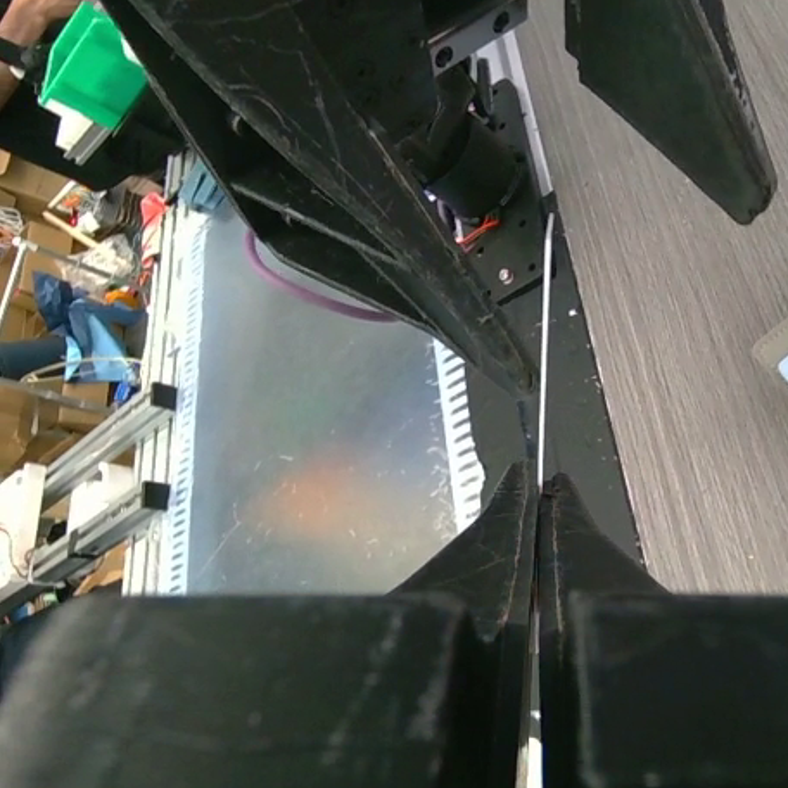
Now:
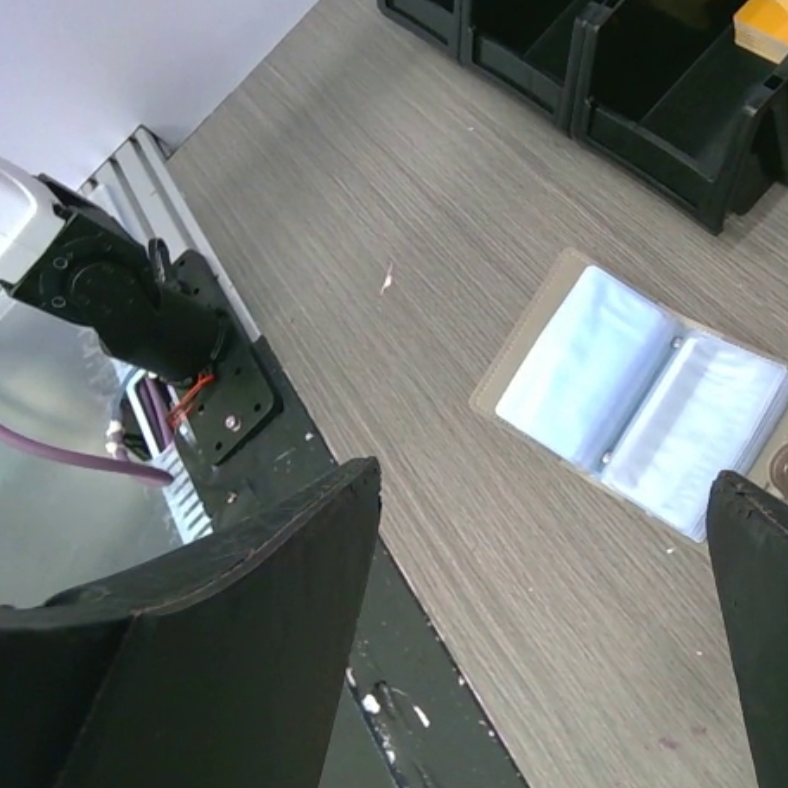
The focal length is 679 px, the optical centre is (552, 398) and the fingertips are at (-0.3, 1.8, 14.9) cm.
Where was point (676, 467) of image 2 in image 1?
out of view
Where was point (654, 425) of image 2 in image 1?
out of view
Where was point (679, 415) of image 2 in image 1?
out of view
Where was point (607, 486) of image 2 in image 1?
out of view
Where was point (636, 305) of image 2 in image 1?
out of view
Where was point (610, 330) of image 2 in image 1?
out of view
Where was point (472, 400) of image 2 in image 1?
[757, 346]
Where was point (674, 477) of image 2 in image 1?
out of view
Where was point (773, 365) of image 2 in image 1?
out of view
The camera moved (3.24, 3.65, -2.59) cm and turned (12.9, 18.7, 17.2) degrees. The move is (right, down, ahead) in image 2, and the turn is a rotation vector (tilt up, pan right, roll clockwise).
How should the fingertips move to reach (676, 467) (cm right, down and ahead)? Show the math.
Same point in image 1: out of view, so can't triangulate
Depth: about 33.4 cm
Right of the camera = (x - centre x) * depth / focal length = (676 - 552) * 33.4 / 679 = 6.1 cm
Down from the camera = (y - centre y) * depth / focal length = (467 - 398) * 33.4 / 679 = 3.4 cm
Offset = (right, down, depth) - fingertips = (6.1, 3.4, 33.4) - (-0.3, 1.8, 14.9) = (6.4, 1.6, 18.5) cm
Between the fingers? no
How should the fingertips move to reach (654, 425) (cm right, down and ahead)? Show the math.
Same point in image 1: out of view, so can't triangulate
Depth: about 34.7 cm
Right of the camera = (x - centre x) * depth / focal length = (654 - 552) * 34.7 / 679 = 5.2 cm
Down from the camera = (y - centre y) * depth / focal length = (425 - 398) * 34.7 / 679 = 1.4 cm
Offset = (right, down, depth) - fingertips = (5.2, 1.4, 34.7) - (-0.3, 1.8, 14.9) = (5.5, -0.4, 19.8) cm
Between the fingers? no
